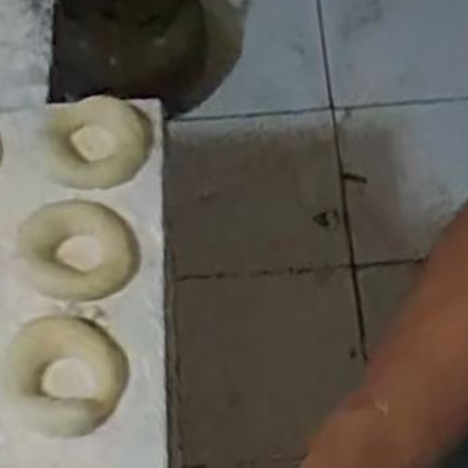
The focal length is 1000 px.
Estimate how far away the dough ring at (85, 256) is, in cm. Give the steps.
Edge pixels: (17, 248), (138, 248)
Physical span ≈ 7.8 cm
Span in the image = 138 − 17 = 121 px
Distance = focal length × physical span / span in the image = 1000 × 7.8 / 121 = 64.5 cm
